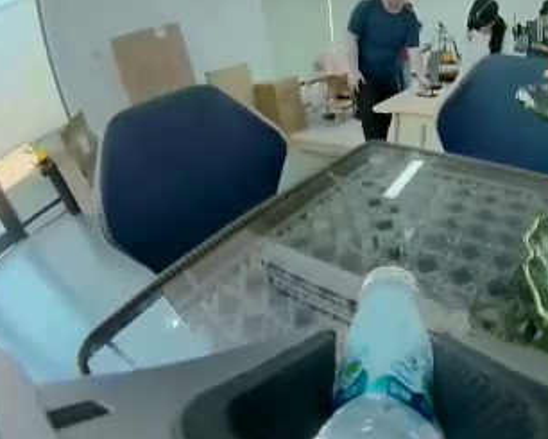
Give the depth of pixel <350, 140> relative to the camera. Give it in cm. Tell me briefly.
Measured from the camera, pixel <350, 140> is 303.5 cm away.
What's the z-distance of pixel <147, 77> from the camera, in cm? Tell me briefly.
Pixel <147, 77> lies at roughly 249.7 cm from the camera.
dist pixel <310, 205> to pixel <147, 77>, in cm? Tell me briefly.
From pixel <310, 205> to pixel <147, 77> it is 274.9 cm.
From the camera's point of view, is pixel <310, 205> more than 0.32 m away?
Yes.
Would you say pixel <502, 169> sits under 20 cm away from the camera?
No.
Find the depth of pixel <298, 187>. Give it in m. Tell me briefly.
In this image, the depth of pixel <298, 187> is roughly 0.476 m.
